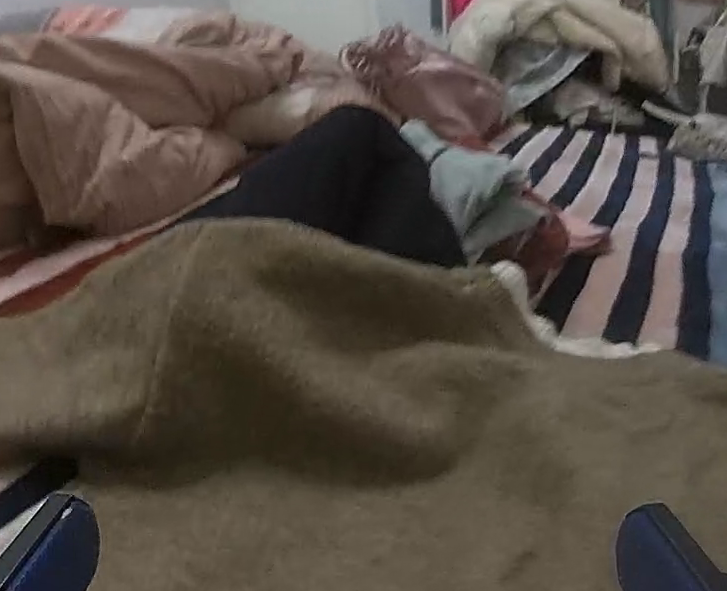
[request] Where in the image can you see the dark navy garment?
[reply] (x=348, y=178)
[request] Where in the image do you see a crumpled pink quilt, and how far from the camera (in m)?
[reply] (x=107, y=118), 0.713m
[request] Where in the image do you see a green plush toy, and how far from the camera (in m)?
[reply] no green plush toy in view
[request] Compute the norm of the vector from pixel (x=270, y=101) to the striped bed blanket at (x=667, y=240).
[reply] 0.705m
